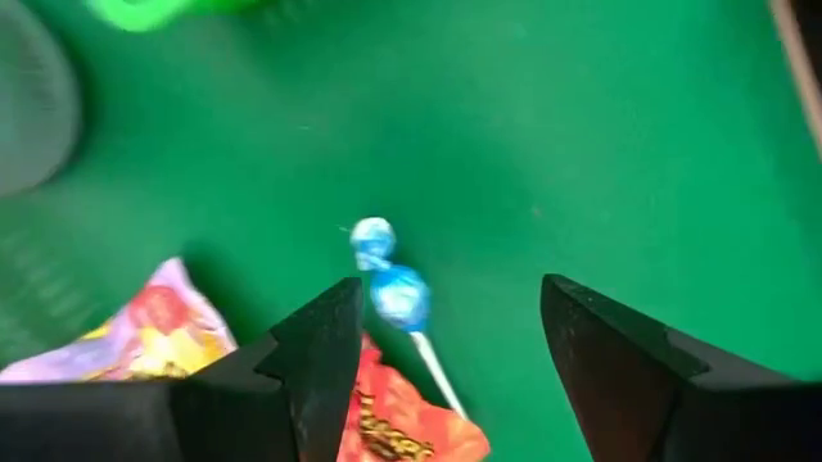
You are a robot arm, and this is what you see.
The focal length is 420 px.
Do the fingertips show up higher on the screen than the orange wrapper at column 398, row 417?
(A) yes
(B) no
A

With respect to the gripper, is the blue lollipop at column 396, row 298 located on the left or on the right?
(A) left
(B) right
A

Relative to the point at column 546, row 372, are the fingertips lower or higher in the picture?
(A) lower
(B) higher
B

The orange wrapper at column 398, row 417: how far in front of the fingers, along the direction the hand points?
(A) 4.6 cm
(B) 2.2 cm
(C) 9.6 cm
B

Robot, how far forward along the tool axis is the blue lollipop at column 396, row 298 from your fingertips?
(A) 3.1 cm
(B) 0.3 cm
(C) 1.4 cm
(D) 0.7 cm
A

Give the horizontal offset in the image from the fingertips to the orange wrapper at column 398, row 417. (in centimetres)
1.4 cm to the left

